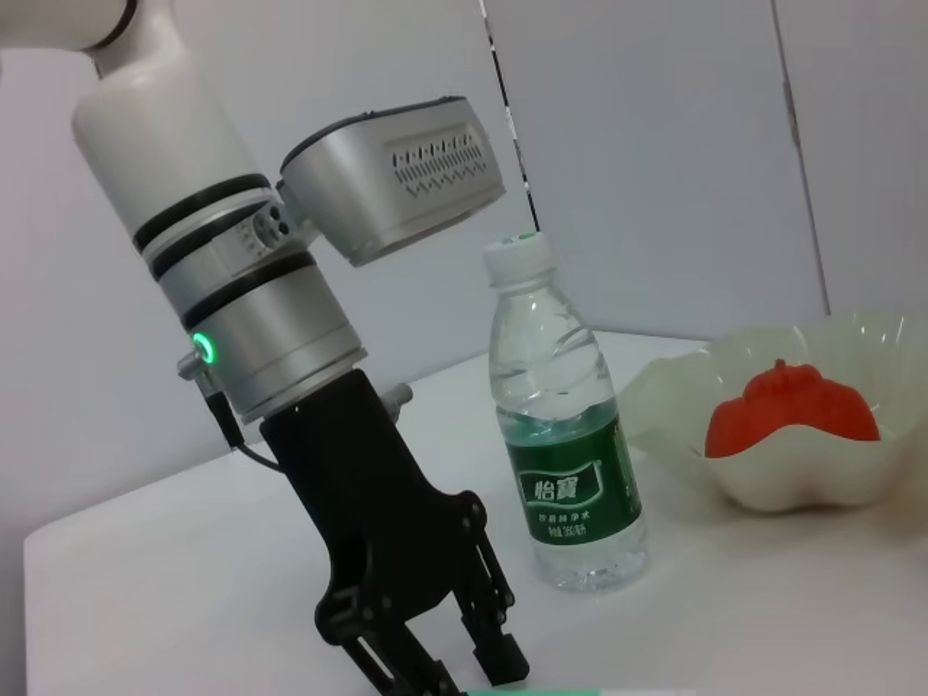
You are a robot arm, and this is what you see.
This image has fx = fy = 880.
1. What's the bottle's width? Roughly is fine. Spell it out.
Fifty-eight millimetres
2. How big is the bottle along its longest side? Roughly is fine. Spell it out.
One hundred seventy-seven millimetres
3. Depth reading at the bottle? Roughly is fine. Spell it out.
Four hundred seventeen millimetres
